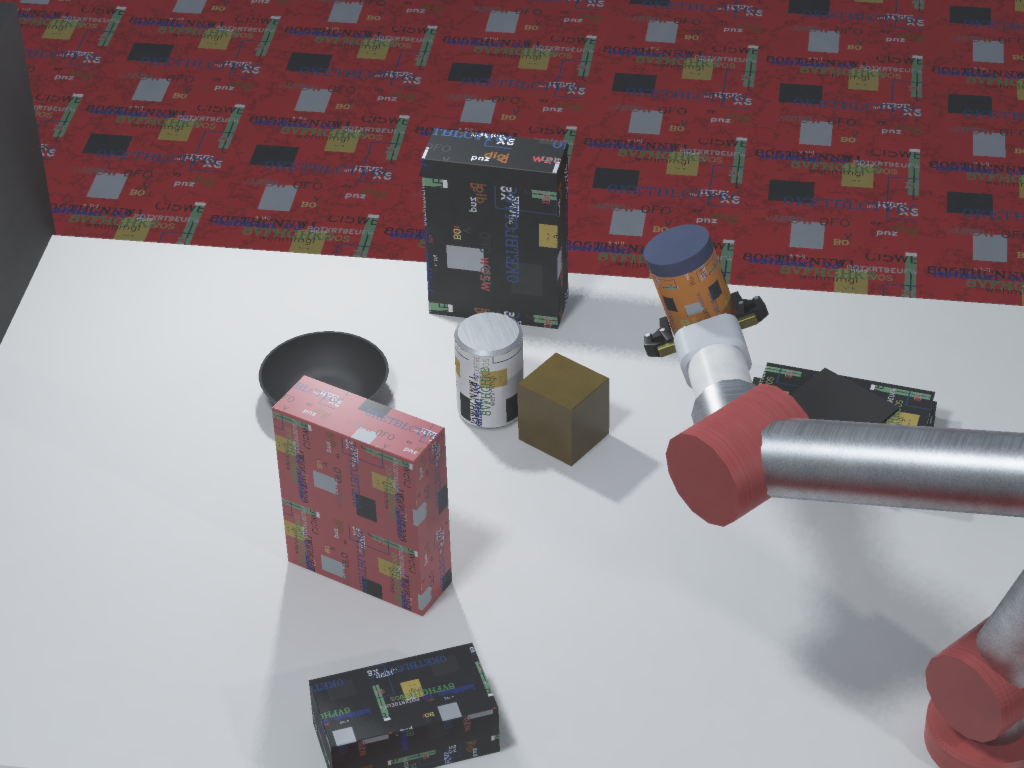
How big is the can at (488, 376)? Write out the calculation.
Actual size: about 12.6 cm
Endpoints: (487, 312), (490, 427)
Size in the image = sqrt((490 - 487)^2 + (427 - 312)^2) = 115 px
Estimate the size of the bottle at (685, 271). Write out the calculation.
Actual size: about 9.4 cm
Endpoints: (670, 228), (703, 319)
Size in the image = sqrt((703 - 670)^2 + (319 - 228)^2) = 97 px
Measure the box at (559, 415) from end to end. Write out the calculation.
Actual size: about 10.2 cm
Endpoints: (542, 450), (584, 366)
Size in the image = sqrt((584 - 542)^2 + (450 - 366)^2) = 94 px
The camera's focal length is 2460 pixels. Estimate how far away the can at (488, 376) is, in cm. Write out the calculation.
Distance = focal length * actual size / size in the image = 2460 * 12.6 / 115 = 269.5 cm
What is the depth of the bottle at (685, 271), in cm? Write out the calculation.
Distance = focal length * actual size / size in the image = 2460 * 9.4 / 97 = 238.4 cm
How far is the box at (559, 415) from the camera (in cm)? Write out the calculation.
Distance = focal length * actual size / size in the image = 2460 * 10.2 / 94 = 266.9 cm
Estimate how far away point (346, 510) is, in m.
2.438
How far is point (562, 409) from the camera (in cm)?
260.0
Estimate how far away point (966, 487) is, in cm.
204.5
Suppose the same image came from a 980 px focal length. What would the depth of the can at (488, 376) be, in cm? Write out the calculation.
Distance = focal length * actual size / size in the image = 980 * 12.6 / 115 = 107.4 cm
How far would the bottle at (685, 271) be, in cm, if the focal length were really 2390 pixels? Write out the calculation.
Distance = focal length * actual size / size in the image = 2390 * 9.4 / 97 = 231.6 cm
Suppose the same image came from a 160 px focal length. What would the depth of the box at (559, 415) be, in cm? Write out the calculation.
Distance = focal length * actual size / size in the image = 160 * 10.2 / 94 = 17.4 cm
